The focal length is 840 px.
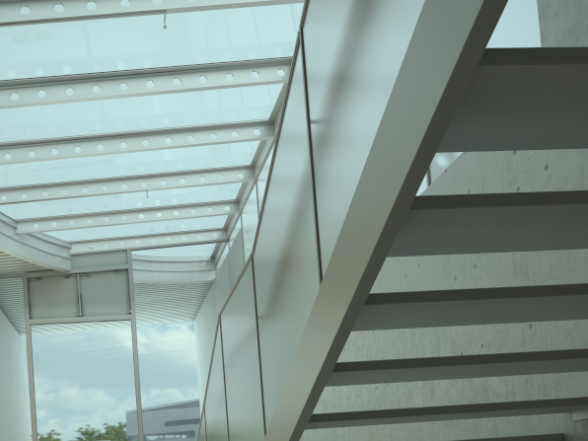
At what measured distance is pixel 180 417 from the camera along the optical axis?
15.5m

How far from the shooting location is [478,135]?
240 centimetres

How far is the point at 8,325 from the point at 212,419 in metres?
9.93

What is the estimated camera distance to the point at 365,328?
10.7 feet

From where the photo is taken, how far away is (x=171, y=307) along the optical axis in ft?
53.0

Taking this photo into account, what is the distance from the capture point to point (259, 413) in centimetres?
445

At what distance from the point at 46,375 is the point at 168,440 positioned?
2599mm

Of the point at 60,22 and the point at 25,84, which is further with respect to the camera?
the point at 25,84

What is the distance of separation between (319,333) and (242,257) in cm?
1191

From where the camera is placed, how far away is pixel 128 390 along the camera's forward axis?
15.5 m

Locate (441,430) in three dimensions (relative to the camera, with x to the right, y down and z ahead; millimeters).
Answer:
(1077, 1495, 6001)

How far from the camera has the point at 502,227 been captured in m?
2.68

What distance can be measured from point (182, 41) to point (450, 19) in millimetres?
7802

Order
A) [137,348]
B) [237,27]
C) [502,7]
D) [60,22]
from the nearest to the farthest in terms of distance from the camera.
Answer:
[502,7] < [60,22] < [237,27] < [137,348]

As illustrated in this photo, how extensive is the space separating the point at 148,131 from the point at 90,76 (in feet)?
6.04

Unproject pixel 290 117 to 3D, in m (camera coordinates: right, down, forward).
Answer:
(-0.02, -0.39, 3.60)

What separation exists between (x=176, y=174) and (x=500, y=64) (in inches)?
453

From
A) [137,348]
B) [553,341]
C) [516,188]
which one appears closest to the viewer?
[553,341]

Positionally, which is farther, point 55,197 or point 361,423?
point 55,197

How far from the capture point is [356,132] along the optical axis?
2692mm

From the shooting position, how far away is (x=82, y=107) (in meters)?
10.5

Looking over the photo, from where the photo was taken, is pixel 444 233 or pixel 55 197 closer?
pixel 444 233

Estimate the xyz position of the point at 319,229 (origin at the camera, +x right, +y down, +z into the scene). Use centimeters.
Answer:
(9, 4, 314)
